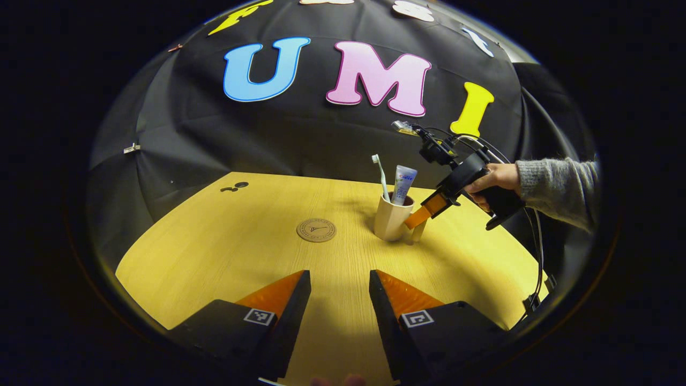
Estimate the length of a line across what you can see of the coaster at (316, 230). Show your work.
Real size ≈ 9.3 cm
Opposite edges: (296, 230), (336, 230)
Apparent size = 336 - 296 = 40 px
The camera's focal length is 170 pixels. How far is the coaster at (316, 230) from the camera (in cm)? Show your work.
Distance = focal length · real size / apparent size = 170 · 9.3 / 40 = 39.5 cm
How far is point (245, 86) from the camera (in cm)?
40.4
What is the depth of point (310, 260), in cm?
30.1
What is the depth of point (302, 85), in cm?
43.7
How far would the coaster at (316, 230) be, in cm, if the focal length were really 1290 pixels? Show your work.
Distance = focal length · real size / apparent size = 1290 · 9.3 / 40 = 299.9 cm
